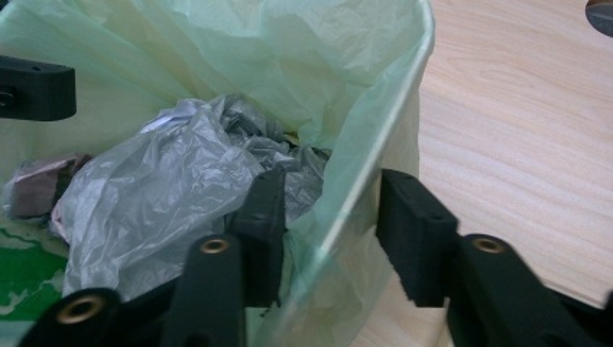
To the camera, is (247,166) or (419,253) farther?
(247,166)

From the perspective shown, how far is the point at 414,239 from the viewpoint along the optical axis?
2.90 inches

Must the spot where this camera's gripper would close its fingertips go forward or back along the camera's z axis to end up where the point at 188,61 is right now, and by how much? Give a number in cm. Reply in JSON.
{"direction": "forward", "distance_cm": 5.3}

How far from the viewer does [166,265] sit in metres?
0.097

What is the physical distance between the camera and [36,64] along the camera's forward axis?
10.4 centimetres

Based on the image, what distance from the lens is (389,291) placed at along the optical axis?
0.203 metres

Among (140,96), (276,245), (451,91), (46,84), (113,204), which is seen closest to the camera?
(276,245)

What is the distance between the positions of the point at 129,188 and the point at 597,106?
292 millimetres

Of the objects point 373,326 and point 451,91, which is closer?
point 373,326

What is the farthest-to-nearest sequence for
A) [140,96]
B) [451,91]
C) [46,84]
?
[451,91], [140,96], [46,84]

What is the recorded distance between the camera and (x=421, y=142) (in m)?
0.230

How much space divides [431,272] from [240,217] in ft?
0.150

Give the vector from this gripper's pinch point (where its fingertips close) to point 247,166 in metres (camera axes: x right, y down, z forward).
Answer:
(-0.030, -0.009, 0.001)

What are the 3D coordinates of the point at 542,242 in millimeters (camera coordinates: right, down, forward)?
(149, 43, 196)

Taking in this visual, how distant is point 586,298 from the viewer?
0.600 ft

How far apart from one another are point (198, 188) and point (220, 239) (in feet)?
0.205

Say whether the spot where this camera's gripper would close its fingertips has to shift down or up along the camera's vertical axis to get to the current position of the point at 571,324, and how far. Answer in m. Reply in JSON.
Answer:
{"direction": "down", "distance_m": 0.017}

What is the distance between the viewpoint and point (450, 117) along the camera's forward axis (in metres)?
0.232

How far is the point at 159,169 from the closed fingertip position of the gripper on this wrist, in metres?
0.077

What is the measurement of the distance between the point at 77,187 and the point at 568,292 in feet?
0.869

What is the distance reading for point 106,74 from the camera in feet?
0.546

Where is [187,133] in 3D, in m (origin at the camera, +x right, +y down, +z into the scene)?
(-0.050, -0.017, 0.132)

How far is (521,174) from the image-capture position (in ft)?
0.691

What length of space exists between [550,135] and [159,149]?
0.246 m

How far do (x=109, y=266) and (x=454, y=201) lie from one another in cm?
20.0

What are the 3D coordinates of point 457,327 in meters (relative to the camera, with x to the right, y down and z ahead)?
(0.032, 0.032, 0.065)
